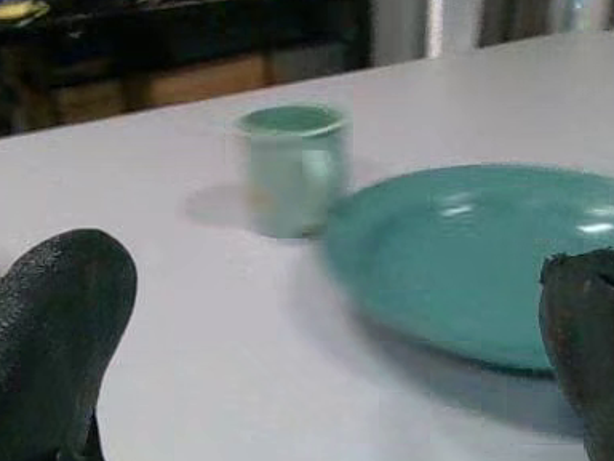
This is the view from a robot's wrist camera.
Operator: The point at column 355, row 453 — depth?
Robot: ~27.3 cm
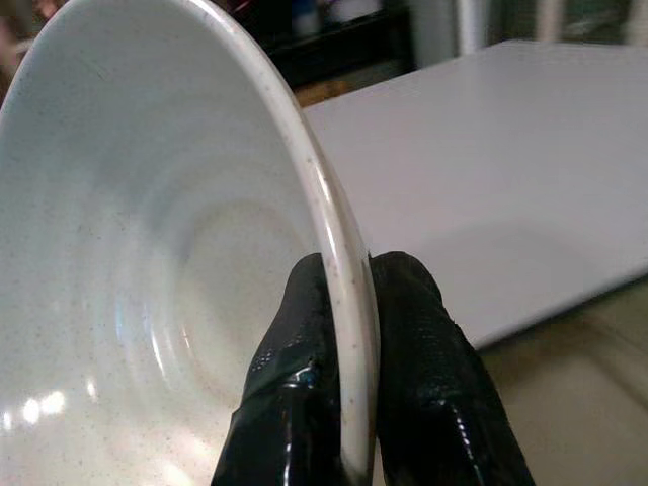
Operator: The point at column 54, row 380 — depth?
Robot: ~15.0 cm
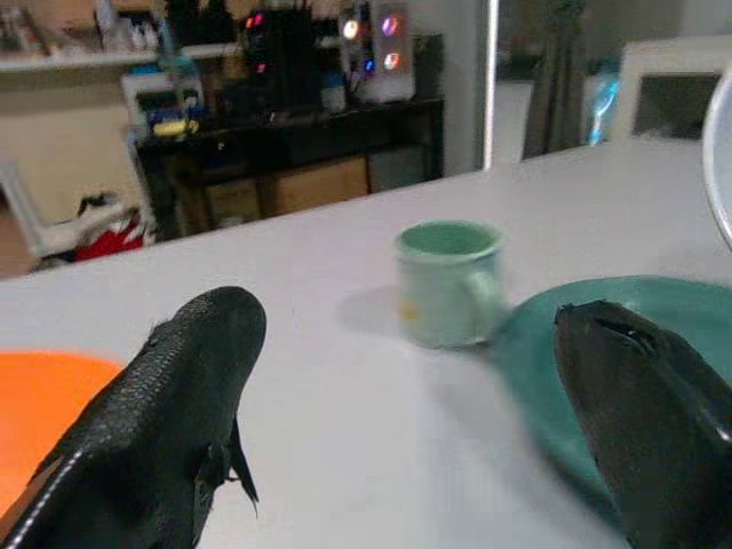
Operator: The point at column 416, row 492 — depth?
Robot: ~23.9 cm
